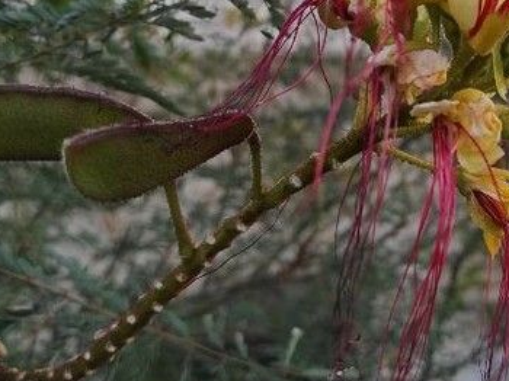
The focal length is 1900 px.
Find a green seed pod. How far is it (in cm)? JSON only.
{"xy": [146, 154], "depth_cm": 46.0}
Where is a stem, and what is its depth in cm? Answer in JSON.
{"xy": [179, 223], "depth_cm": 48.7}
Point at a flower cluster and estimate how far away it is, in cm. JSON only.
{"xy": [473, 71], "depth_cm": 48.8}
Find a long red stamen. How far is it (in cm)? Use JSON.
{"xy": [428, 281], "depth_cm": 50.6}
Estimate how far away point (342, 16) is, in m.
0.492
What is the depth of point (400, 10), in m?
0.477
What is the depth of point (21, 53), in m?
0.636
